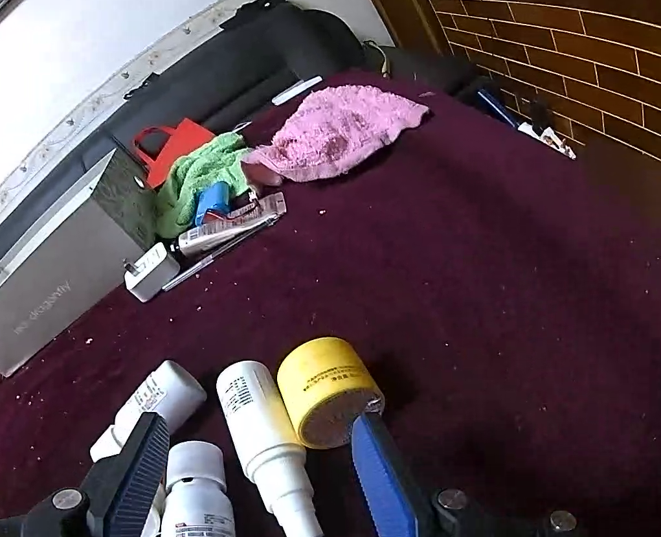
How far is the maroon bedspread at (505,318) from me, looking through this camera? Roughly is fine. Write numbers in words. eighteen centimetres
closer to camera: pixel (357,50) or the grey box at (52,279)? the grey box at (52,279)
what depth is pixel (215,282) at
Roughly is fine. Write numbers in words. thirty-one centimetres
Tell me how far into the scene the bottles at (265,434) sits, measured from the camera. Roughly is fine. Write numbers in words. sixteen centimetres
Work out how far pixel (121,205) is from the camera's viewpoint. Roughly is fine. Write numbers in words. thirty-eight centimetres
